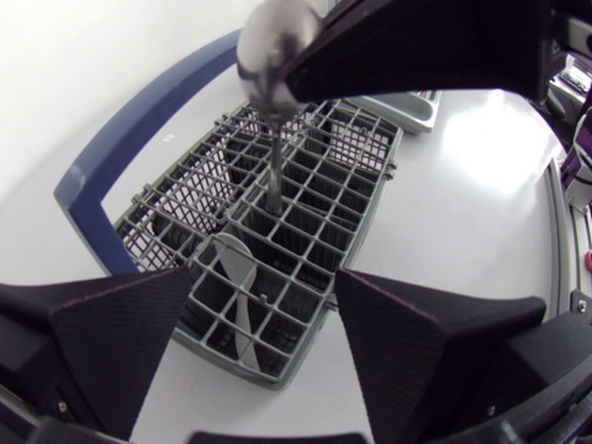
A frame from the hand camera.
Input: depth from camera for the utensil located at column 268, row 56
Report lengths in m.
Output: Relative to the camera, the utensil located at column 268, row 56 sits at a depth of 0.068 m.
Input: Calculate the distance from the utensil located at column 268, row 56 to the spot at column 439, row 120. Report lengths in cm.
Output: Measured point to point, the utensil located at column 268, row 56 and the spot at column 439, row 120 are 47.6 cm apart.
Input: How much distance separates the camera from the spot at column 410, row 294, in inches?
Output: The range from the camera to the spot at column 410, row 294 is 2.6 in.
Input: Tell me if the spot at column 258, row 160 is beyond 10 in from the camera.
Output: No
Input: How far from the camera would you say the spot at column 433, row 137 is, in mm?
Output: From the lens, the spot at column 433, row 137 is about 406 mm away.
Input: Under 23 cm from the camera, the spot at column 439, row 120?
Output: No
